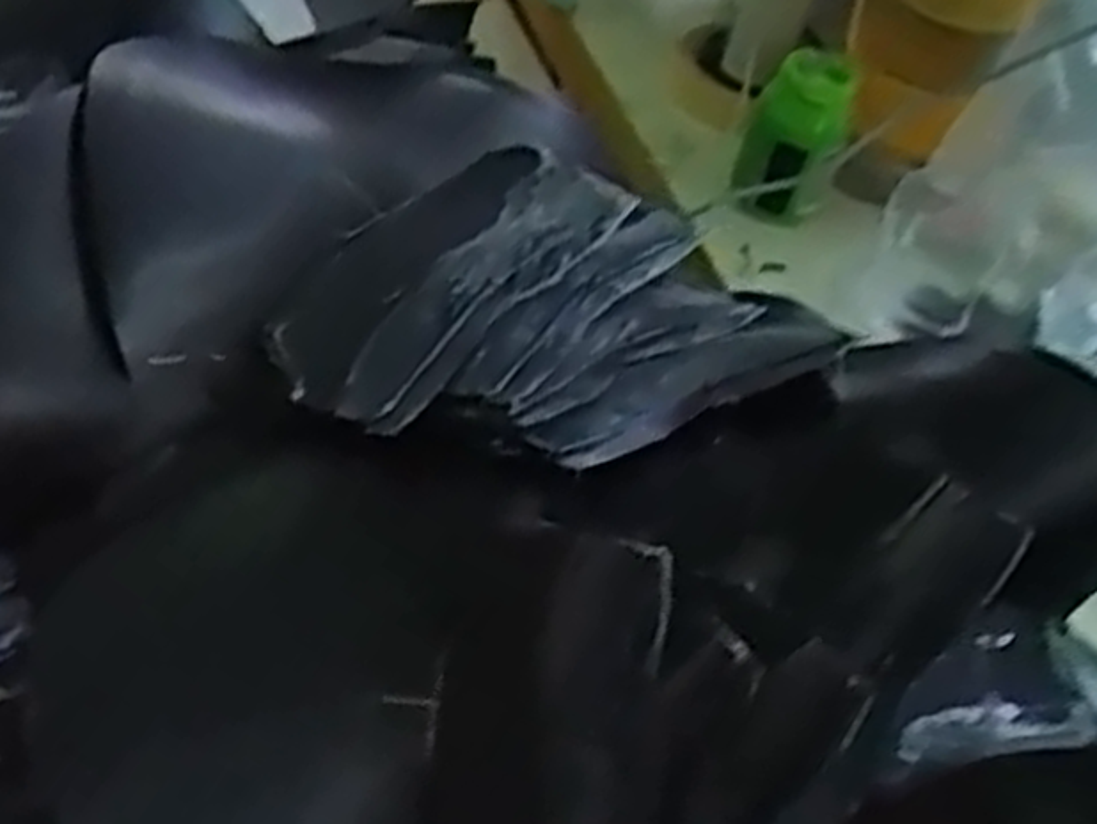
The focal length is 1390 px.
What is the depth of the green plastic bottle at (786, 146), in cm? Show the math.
Edge pixels: (822, 49), (765, 219)
True span ≈ 8.9 cm
Span in the image = √((822 − 765)² + (219 − 49)²) = 179 px
Depth = focal length × true span / span in the image = 1390 × 8.9 / 179 = 69.1 cm
